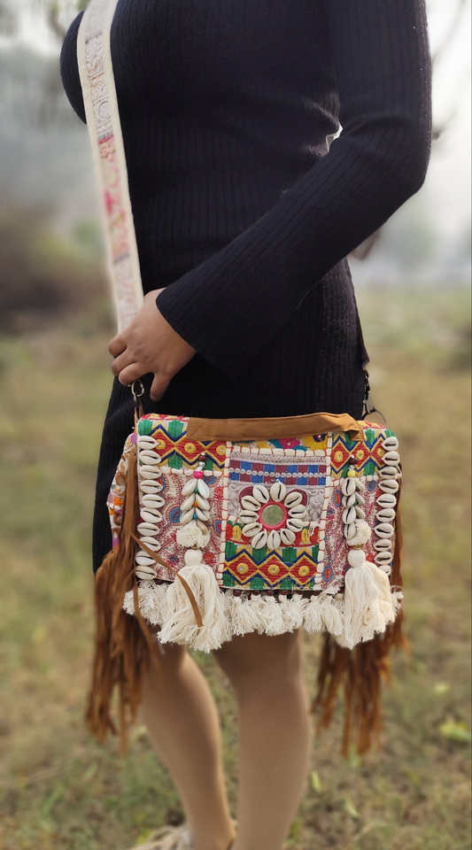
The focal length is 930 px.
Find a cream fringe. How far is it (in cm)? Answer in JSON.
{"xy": [266, 608], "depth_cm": 99.2}
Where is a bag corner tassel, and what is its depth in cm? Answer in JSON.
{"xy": [119, 629], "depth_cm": 107.4}
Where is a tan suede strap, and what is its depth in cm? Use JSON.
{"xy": [272, 428], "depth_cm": 97.2}
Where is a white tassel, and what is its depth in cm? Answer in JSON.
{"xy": [365, 600], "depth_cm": 100.1}
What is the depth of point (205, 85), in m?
0.972
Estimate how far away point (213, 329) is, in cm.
94.3
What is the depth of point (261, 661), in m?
1.089
